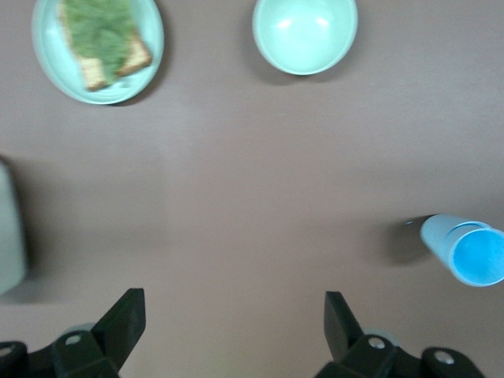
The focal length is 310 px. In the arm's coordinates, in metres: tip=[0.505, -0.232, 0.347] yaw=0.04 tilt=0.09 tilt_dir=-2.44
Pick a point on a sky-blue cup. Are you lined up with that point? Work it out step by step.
Sky-blue cup: pixel (468, 246)
Where the gripper would land: (263, 198)
Gap right in the picture ≈ 0.309 m
Gap up in the picture ≈ -0.067 m
Picture right, in the arm's axes = (cos(yaw), sin(yaw)) = (cos(0.04), sin(0.04)) = (0.999, 0.040)
Picture up, in the arm's axes = (-sin(yaw), cos(yaw)) = (-0.040, 0.999)
Move = gap right · picture right + gap up · picture up = 0.309 · (0.999, 0.040) + (-0.067) · (-0.040, 0.999) = (0.311, -0.055) m
Target = tip + move = (0.505, -0.232) + (0.311, -0.055) = (0.816, -0.287) m
Length of the move = √(0.311² + (-0.055)²) = 0.316 m
Lined up (within 0.02 m)? 0.316 ≥ 0.02, so no
